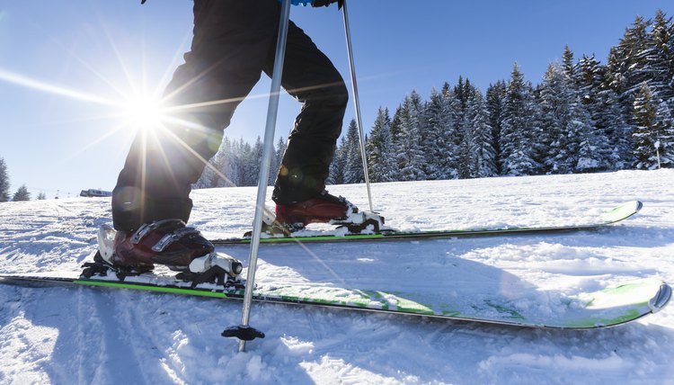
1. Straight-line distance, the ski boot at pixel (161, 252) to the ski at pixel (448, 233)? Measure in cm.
I get 72.7 centimeters.
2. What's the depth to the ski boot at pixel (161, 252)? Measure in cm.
Estimated at 81.0 centimeters.
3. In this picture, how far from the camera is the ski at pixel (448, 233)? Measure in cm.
Depth: 112.1 centimeters.
